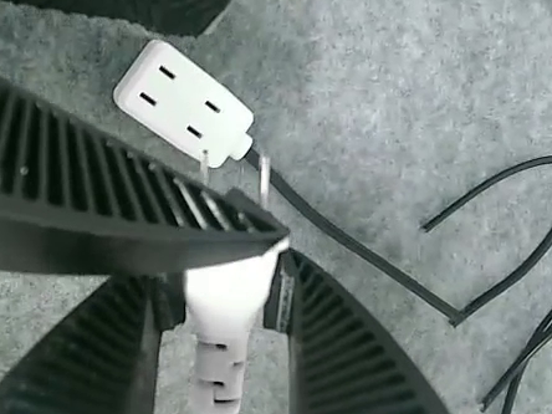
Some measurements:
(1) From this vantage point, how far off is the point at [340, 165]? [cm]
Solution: 25.7 cm
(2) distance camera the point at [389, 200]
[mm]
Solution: 268 mm
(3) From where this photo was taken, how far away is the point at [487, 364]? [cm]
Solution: 30.9 cm
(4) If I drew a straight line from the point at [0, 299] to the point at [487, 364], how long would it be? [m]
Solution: 0.244 m
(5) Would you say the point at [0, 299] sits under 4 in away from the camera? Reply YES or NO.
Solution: NO
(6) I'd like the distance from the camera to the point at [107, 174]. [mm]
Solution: 84 mm
